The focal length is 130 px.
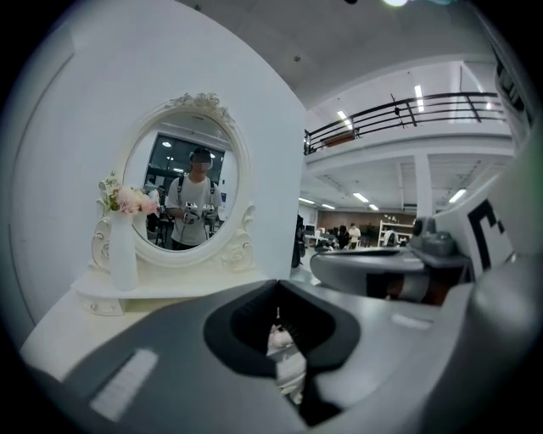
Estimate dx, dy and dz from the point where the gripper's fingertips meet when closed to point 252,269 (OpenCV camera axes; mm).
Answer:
(-117, 208, 494)

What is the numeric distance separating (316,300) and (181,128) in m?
0.665

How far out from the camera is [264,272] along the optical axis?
680 mm

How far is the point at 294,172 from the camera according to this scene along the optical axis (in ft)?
2.651

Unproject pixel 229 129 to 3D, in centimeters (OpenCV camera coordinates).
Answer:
(-19.9, -38.9, 48.6)

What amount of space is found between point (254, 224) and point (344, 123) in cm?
378.6

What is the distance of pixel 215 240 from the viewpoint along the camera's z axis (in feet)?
1.620

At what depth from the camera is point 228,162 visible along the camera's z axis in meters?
0.527

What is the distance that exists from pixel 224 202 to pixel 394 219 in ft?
22.758

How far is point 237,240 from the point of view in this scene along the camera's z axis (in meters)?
0.554

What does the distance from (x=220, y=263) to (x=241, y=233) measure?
16.1 cm

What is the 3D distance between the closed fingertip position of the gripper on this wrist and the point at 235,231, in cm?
46.9

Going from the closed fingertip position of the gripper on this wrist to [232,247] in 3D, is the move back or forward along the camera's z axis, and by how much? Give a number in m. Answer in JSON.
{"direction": "forward", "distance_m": 0.432}

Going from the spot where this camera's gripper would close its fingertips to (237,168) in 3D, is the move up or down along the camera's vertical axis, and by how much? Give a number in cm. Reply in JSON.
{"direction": "up", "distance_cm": 27.5}

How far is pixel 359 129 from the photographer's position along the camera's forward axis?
7.845 ft

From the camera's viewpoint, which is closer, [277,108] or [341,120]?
[277,108]

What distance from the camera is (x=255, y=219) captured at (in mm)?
627

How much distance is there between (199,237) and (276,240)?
1.338 ft

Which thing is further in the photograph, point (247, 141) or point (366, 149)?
point (366, 149)

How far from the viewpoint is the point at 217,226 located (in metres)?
0.521

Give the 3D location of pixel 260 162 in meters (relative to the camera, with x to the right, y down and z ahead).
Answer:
(-0.069, -0.278, 0.618)

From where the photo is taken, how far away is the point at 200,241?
0.480 m

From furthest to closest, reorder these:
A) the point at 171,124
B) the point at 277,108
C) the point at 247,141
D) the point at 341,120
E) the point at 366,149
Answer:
the point at 341,120 → the point at 366,149 → the point at 277,108 → the point at 247,141 → the point at 171,124

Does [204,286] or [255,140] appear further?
[255,140]

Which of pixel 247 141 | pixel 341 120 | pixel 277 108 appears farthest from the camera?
pixel 341 120

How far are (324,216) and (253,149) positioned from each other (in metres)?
5.106

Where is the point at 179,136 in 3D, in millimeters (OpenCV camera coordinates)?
(-388, -331, 400)
